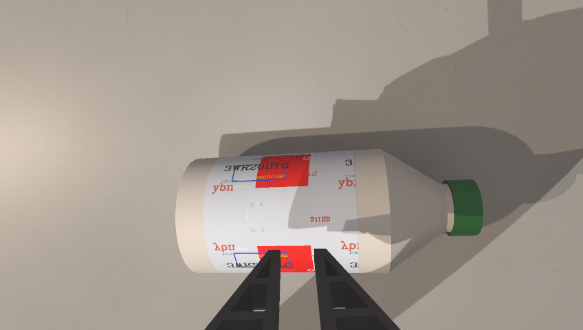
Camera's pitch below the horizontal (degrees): 74 deg
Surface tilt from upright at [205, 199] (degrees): 55 deg
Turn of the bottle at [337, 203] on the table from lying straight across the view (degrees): 5 deg
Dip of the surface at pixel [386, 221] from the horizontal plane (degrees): 10 deg
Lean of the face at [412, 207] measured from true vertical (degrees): 50 deg
